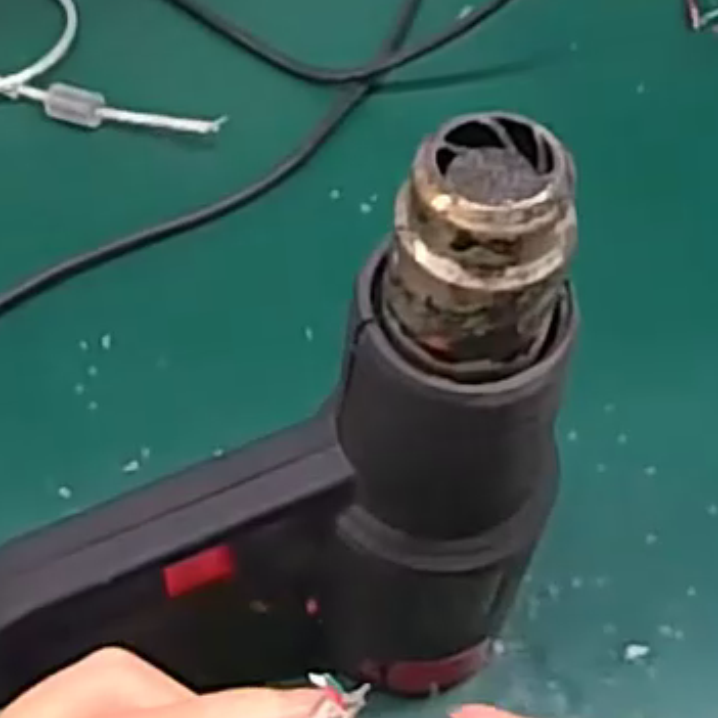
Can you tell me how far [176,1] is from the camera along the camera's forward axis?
60.4 cm

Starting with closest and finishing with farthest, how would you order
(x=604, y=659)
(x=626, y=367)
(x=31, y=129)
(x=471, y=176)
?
(x=471, y=176) → (x=604, y=659) → (x=626, y=367) → (x=31, y=129)

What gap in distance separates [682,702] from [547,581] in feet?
0.191

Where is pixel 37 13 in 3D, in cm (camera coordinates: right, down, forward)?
(-16.0, -17.2, 57.9)

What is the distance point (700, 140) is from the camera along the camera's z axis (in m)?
0.556

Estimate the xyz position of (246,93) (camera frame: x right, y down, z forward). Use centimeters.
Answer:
(-5.3, -12.5, 55.8)

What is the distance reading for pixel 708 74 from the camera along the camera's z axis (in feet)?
1.889

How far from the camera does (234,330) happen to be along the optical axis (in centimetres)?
49.3

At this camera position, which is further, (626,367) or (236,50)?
(236,50)

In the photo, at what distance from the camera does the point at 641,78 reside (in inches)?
22.69

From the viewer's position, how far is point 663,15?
599 mm

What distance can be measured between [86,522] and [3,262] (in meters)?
0.207

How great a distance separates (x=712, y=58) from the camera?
0.580 metres

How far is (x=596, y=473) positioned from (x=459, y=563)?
0.148 m

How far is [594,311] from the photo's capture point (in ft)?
1.663

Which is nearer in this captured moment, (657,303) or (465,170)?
(465,170)

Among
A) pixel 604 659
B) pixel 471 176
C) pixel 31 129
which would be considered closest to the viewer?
pixel 471 176

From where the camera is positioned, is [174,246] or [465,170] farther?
[174,246]

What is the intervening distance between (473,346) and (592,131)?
1.009 ft

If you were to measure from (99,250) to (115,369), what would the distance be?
6.5 cm

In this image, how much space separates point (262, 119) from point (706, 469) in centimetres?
24.5

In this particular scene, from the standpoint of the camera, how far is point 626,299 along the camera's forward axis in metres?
0.510

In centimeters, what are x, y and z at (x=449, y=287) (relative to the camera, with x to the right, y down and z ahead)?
(1.8, -1.5, 25.6)
